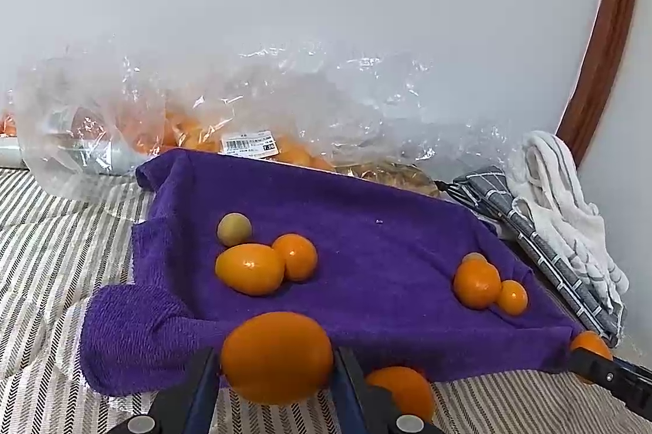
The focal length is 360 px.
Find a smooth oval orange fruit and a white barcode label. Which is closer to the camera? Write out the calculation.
Smooth oval orange fruit: pixel (278, 355), depth ≈ 10.5 cm
White barcode label: pixel (249, 143), depth ≈ 37.2 cm
Compare the depths: 10.5 < 37.2
Closer: smooth oval orange fruit
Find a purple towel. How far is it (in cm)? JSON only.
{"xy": [389, 247], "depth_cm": 32.0}
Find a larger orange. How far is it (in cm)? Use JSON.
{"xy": [477, 281], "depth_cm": 25.8}
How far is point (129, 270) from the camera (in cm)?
22.0
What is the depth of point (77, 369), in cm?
15.5
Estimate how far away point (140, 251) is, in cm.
18.9
